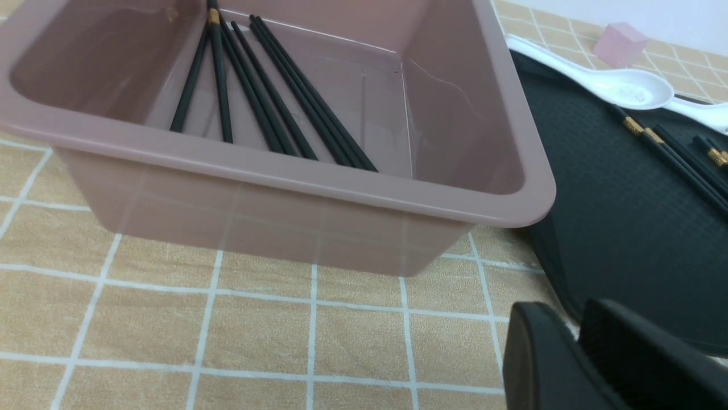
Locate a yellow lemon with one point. No yellow lemon visible
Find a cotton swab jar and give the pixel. No cotton swab jar in view
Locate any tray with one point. [615, 216]
